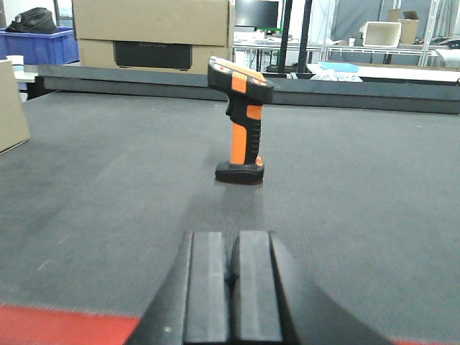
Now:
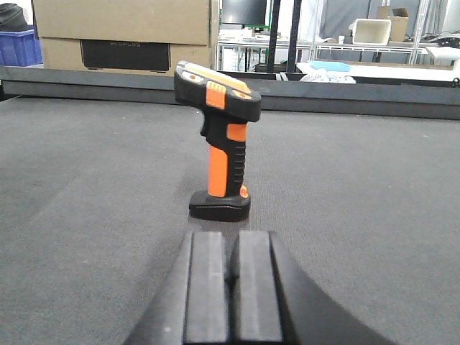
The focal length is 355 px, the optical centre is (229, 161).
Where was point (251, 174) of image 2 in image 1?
[264, 153]
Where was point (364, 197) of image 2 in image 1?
[358, 170]
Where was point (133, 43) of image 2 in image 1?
[159, 44]
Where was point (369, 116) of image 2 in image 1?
[371, 110]
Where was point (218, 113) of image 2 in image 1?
[240, 97]
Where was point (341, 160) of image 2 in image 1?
[341, 144]
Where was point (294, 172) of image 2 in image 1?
[300, 152]
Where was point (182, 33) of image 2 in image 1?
[203, 35]
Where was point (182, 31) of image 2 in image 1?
[203, 34]
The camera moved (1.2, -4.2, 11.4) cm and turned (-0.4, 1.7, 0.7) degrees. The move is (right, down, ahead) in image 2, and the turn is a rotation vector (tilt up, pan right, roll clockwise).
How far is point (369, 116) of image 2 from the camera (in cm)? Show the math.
In image 1: (371, 110)
Lens distortion: small
With the camera's turn undone = (371, 110) rotated by (0.4, -1.7, -0.7) degrees = (358, 106)
Disparity in x = 358 - 369 = -11 px
Pixels from centre = 358 - 229 = 129 px
Depth = (focal length · move right - pixels from centre · move ahead) / disparity = (355 · 1.2 - 129 · 11.4) / (-11) = (426 - 1470.6) / (-11) = -1044.6 / (-11) = 95.0 cm
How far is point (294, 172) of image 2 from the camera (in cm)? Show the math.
In image 1: (300, 152)
Lens distortion: small
With the camera's turn undone = (300, 152) rotated by (0.4, -1.7, -0.7) degrees = (289, 149)
Disparity in y = 149 - 172 = -23 px
Pixels from centre = 149 - 161 = -12 px
Depth = (focal length · move down - pixels from centre · move ahead) / disparity = (355 · (-4.2) - (-12) · 11.4) / (-23) = (-1491 - (-136.8)) / (-23) = -1354.2 / (-23) = 58.9 cm
